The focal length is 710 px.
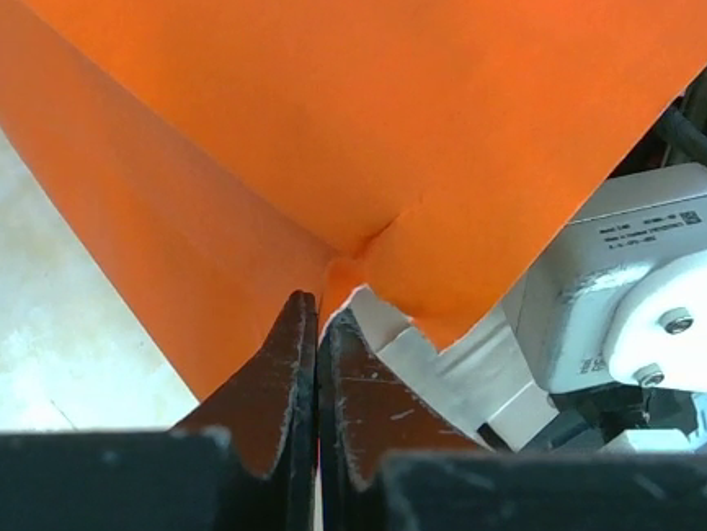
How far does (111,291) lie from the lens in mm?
349

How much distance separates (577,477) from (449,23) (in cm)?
13.2

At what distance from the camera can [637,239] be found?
13.5cm

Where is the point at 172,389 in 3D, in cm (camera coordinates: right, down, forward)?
(-9.5, 6.4, 36.9)

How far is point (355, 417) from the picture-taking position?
0.084 metres

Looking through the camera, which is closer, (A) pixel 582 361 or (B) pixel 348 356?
(B) pixel 348 356

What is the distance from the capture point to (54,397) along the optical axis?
0.339 m

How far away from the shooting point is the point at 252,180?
152 mm

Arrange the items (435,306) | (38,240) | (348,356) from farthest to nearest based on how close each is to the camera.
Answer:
1. (38,240)
2. (435,306)
3. (348,356)

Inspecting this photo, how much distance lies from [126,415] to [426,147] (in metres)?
0.272

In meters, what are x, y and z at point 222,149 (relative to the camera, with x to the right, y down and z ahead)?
(-0.030, -0.026, 0.157)

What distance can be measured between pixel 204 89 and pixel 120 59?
0.093 ft

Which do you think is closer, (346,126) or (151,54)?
(346,126)

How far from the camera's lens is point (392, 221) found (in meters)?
0.137

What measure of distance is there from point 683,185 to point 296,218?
3.10 inches

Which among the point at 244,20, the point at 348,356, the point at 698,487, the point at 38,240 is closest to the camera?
the point at 698,487

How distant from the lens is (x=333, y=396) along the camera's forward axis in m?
0.092

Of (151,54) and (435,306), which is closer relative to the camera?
(435,306)

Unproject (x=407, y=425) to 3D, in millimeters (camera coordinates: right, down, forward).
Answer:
(6, 18, 81)

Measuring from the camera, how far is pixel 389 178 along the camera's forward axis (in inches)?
5.52

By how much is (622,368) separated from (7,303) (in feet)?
0.927

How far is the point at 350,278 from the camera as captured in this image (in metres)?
0.135

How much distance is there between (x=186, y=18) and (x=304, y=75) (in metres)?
0.040
